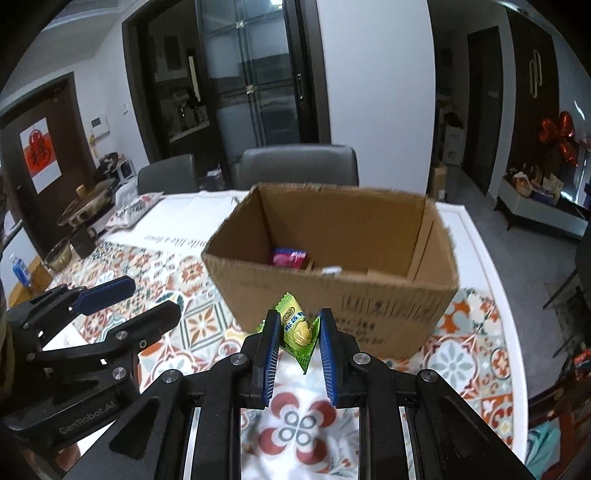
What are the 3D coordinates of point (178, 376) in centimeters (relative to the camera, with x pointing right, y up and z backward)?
(-4.1, -4.2, -6.2)

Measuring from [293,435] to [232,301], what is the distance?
0.17 metres

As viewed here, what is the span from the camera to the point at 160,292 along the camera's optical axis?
37.5cm

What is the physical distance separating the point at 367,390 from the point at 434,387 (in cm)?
2.3

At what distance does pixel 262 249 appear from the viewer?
0.34 meters

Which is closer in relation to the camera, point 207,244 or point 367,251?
point 207,244

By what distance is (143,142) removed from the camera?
1438 millimetres

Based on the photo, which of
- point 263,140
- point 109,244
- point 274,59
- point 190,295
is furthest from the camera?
point 263,140

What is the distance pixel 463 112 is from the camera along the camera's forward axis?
81.81 inches

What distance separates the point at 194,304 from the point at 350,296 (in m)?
0.28

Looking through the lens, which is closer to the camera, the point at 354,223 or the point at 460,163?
the point at 354,223

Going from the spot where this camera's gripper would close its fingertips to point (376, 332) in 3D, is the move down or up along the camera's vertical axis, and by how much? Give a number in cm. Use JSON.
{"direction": "down", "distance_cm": 3.9}

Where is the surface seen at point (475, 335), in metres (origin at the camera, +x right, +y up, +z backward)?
(0.255, -0.117, -0.239)

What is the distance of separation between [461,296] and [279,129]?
4.560 feet

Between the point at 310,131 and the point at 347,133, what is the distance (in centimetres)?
24.7

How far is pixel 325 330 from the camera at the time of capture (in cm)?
9.7

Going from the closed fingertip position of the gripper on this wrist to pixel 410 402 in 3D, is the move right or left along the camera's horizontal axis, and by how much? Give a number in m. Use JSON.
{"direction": "right", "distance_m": 0.037}

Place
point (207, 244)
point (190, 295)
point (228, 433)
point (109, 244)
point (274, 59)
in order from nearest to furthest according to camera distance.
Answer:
1. point (228, 433)
2. point (207, 244)
3. point (190, 295)
4. point (109, 244)
5. point (274, 59)

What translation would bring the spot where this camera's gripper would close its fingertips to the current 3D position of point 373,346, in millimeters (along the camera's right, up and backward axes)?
(80, -65, -98)

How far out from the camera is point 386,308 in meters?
0.17

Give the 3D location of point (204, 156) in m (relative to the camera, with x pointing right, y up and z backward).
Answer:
(-1.062, 1.107, -2.234)

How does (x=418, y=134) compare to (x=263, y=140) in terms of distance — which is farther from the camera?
(x=263, y=140)

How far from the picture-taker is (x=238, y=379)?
0.07 meters

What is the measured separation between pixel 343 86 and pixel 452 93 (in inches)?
112.45

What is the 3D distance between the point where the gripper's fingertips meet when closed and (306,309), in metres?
0.08

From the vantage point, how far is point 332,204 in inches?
11.17

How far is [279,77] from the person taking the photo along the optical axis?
1061 millimetres
